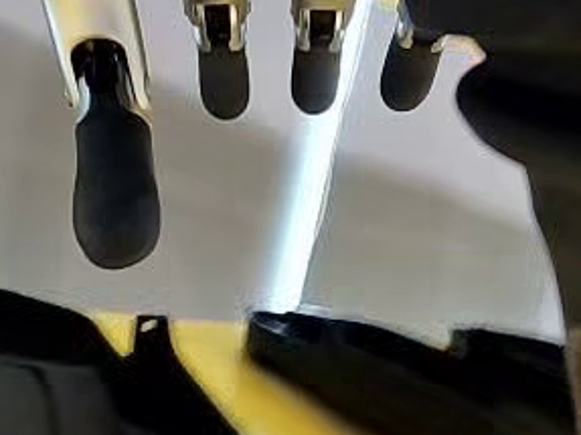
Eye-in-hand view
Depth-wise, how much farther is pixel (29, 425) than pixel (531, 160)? 16.3 cm.
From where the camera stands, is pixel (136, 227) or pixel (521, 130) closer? Pixel (521, 130).
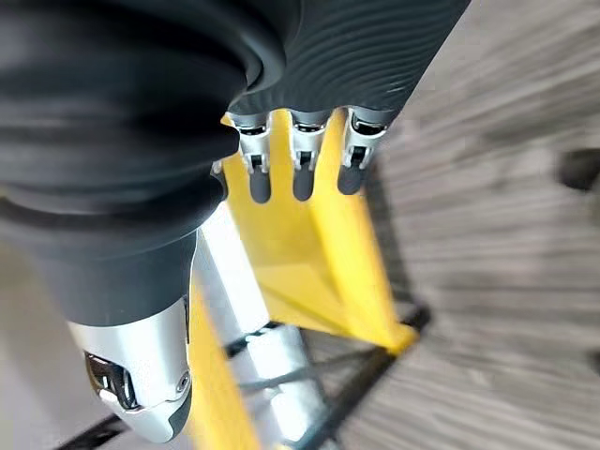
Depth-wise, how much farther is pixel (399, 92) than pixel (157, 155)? 5.1 cm.
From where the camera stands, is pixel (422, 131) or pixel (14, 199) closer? Pixel (14, 199).
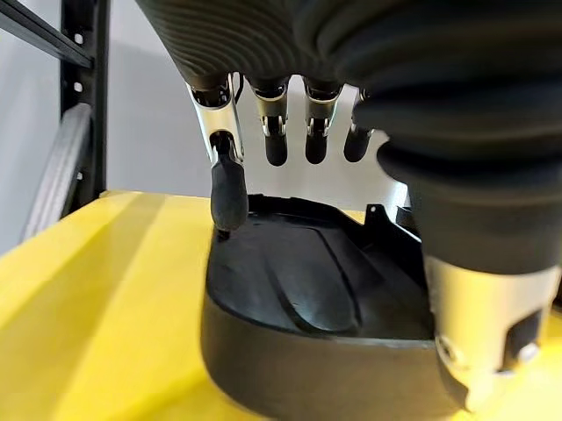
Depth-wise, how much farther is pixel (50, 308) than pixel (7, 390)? 4.8 cm.
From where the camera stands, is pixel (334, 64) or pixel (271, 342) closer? Pixel (334, 64).
